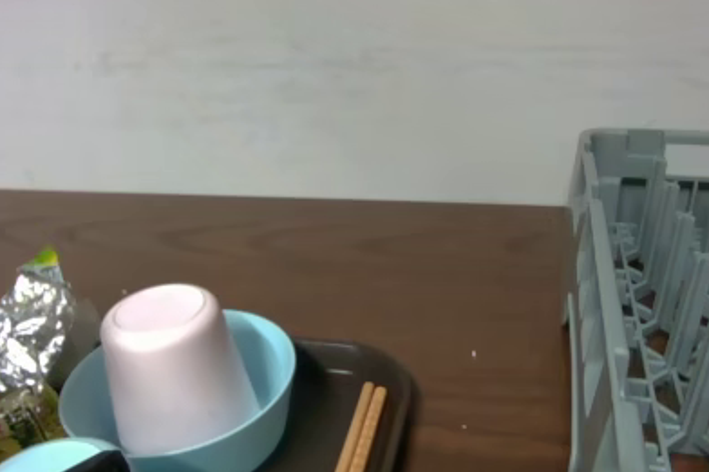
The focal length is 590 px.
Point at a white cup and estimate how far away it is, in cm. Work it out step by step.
Pixel: (176, 369)
Edge pixels: (144, 290), (195, 444)
Apparent span = √((195 − 144)² + (444 − 290)²) = 162 px
Physical span ≈ 8.2 cm
Distance from the camera = focal length × physical span / apparent span = 590 × 8.2 / 162 = 29.9 cm
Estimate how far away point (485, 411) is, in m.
0.352
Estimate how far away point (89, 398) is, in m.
0.305
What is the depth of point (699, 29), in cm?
50.0
